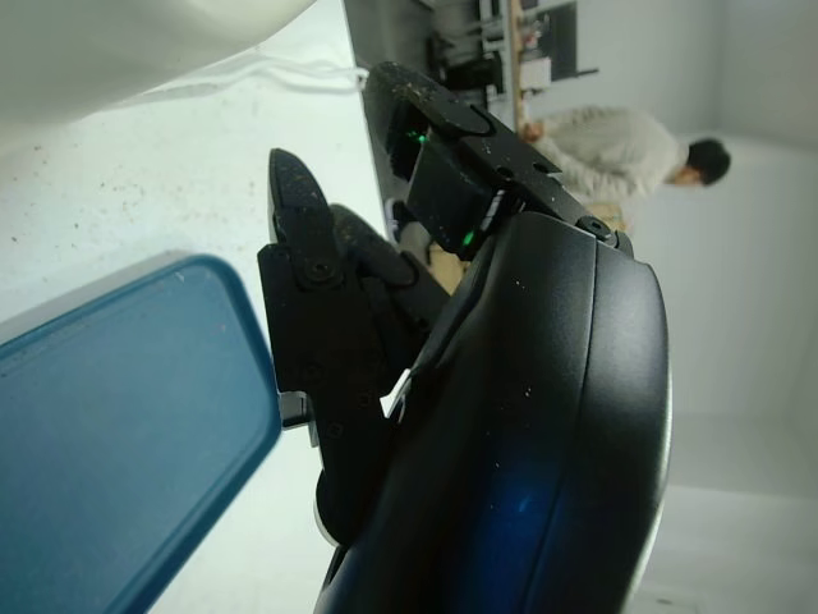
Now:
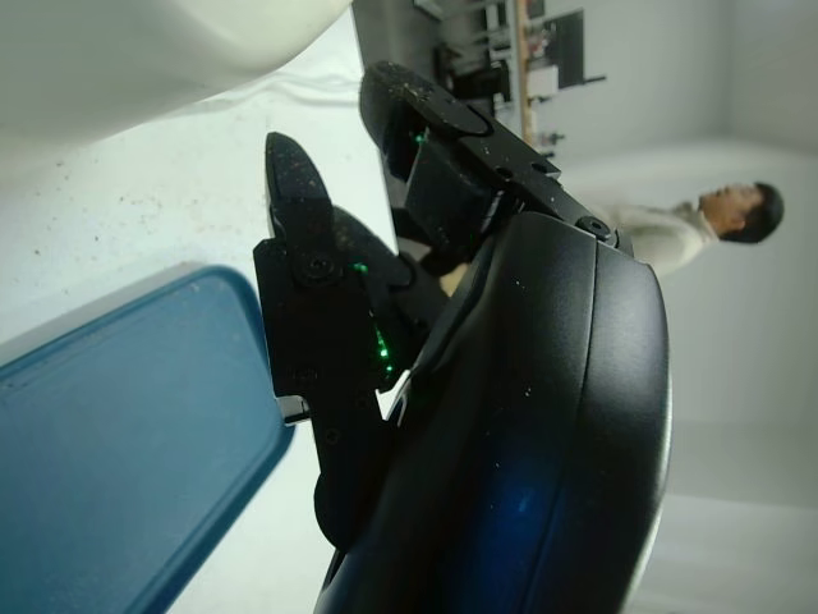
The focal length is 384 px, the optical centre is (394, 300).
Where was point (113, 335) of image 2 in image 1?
[94, 325]
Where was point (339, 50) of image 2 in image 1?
[329, 36]
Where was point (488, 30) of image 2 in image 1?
[482, 20]
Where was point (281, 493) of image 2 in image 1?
[271, 484]
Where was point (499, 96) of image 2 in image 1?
[491, 88]
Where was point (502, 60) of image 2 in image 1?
[495, 51]
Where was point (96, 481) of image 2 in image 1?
[79, 473]
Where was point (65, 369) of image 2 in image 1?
[45, 359]
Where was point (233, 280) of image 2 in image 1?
[219, 270]
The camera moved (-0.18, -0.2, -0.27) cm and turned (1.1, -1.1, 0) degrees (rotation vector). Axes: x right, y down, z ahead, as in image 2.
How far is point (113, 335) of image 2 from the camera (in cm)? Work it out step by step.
Match in image 1: (94, 325)
Lens distortion: small
With the camera's turn undone = (94, 325) rotated by (-1.1, 1.1, 0) degrees = (105, 332)
Shift in x = 105 - 113 = -8 px, too small to triangulate
Estimated depth ≈ 20.7 cm
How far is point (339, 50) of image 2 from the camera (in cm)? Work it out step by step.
Match in image 1: (329, 36)
Lens distortion: small
With the camera's turn undone = (329, 36) rotated by (-1.1, 1.1, 0) degrees = (337, 47)
Shift in y = 47 - 50 = -3 px, too small to triangulate
Estimated depth ≈ 42.2 cm
